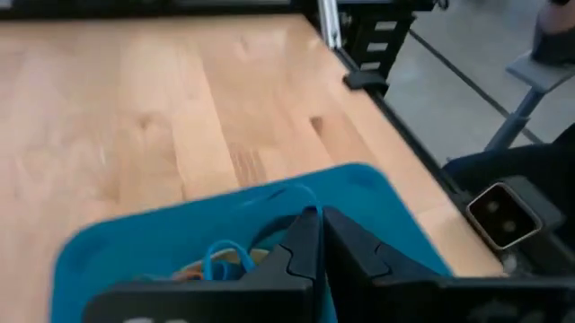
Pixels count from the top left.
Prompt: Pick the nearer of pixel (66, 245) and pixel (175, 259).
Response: pixel (66, 245)

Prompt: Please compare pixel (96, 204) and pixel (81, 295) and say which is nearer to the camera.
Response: pixel (81, 295)

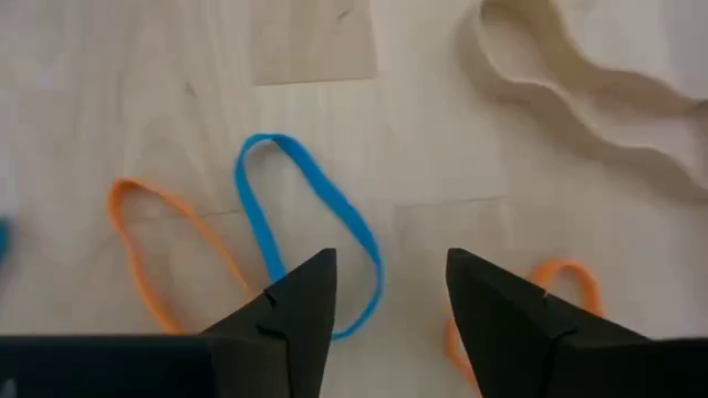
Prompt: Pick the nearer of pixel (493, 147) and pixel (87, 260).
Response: pixel (87, 260)

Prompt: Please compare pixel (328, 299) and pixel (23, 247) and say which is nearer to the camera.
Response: pixel (328, 299)

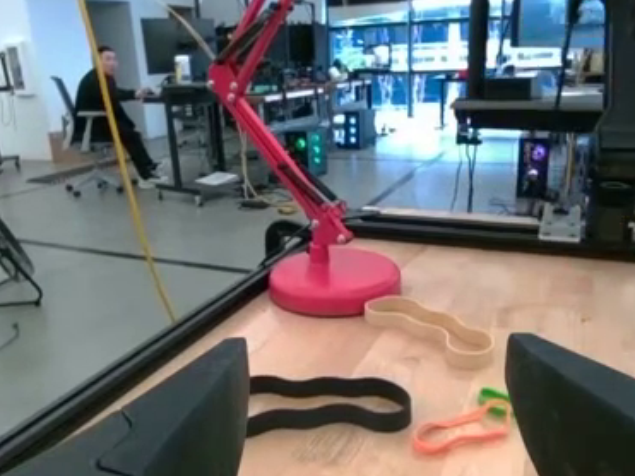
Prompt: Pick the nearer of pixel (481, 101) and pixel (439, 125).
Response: pixel (481, 101)

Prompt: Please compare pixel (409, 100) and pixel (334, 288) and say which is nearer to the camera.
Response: pixel (334, 288)

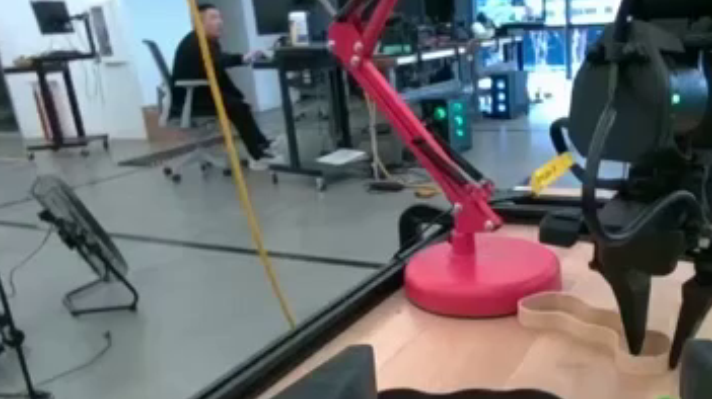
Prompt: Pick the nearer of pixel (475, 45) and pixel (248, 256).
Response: pixel (248, 256)

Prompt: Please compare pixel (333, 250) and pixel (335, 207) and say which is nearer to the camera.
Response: pixel (333, 250)

